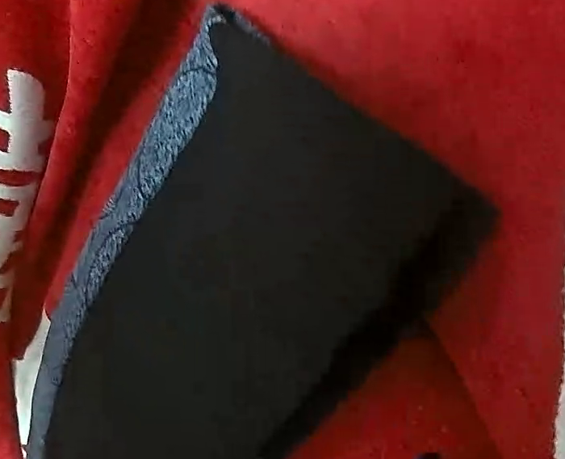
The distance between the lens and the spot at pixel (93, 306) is 22.4cm.
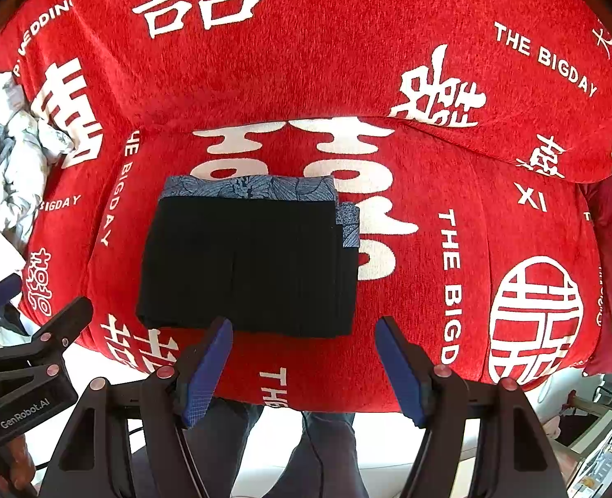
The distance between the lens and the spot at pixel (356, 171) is 37.4cm.
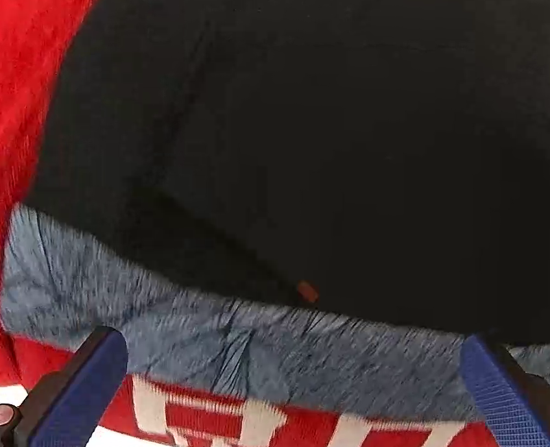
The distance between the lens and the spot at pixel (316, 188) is 18.8cm.
